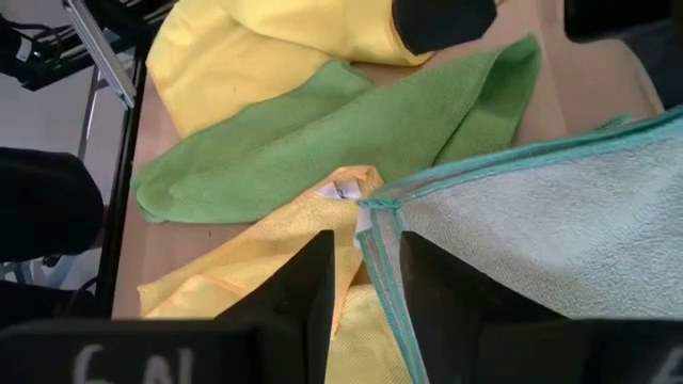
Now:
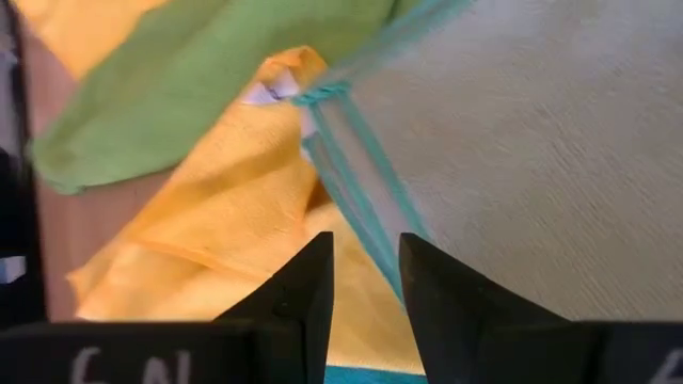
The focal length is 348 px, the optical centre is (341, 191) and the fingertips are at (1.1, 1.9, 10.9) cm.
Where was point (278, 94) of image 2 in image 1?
[343, 194]
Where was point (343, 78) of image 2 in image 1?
[394, 196]
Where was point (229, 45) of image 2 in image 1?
[314, 148]
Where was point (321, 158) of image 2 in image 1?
[369, 250]
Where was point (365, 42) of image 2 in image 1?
[415, 174]
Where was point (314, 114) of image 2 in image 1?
[370, 217]
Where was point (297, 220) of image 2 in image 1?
[341, 291]
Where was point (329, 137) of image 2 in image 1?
[378, 237]
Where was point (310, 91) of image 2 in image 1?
[369, 199]
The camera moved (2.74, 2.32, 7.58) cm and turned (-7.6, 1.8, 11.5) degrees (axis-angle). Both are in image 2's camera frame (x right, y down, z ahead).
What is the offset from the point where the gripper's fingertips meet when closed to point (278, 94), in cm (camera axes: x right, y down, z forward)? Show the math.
Same point in image 1: (343, 194)
Lens distortion: small
With the camera's turn undone = (343, 194) rotated by (7.6, -1.8, -11.5) degrees = (328, 149)
Parallax in y = 149 - 94 = 55 px
Pixels from centre = 149 - 191 = -42 px
Depth = (focal length * move down - pixels from centre * move ahead) / parallax = (348 * 2.32 - (-42) * 7.58) / 55 = (807.36 - (-318.36)) / 55 = 1125.72 / 55 = 20.5 cm
Right of the camera = (x - centre x) * depth / focal length = (278 - 341) * 20.5 / 348 = -3.7 cm
Down from the camera = (y - centre y) * depth / focal length = (94 - 191) * 20.5 / 348 = -5.7 cm
Offset = (right, down, depth) - fingertips = (-3.7, -5.7, 20.5) - (1.1, 1.9, 10.9) = (-4.8, -7.6, 9.6) cm
Between the fingers? no
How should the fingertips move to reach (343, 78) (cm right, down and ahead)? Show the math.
Same point in image 1: (394, 196)
Lens distortion: small
With the camera's turn undone = (394, 196) rotated by (7.6, -1.8, -11.5) degrees = (379, 140)
Parallax in y = 140 - 78 = 62 px
Pixels from centre = 140 - 191 = -51 px
Depth = (focal length * move down - pixels from centre * move ahead) / parallax = (348 * 2.32 - (-51) * 7.58) / 62 = (807.36 - (-386.58)) / 62 = 1193.94 / 62 = 19.3 cm
Right of the camera = (x - centre x) * depth / focal length = (343 - 341) * 19.3 / 348 = 0.1 cm
Down from the camera = (y - centre y) * depth / focal length = (78 - 191) * 19.3 / 348 = -6.3 cm
Offset = (right, down, depth) - fingertips = (0.1, -6.3, 19.3) - (1.1, 1.9, 10.9) = (-1.0, -8.2, 8.4) cm
Between the fingers? no
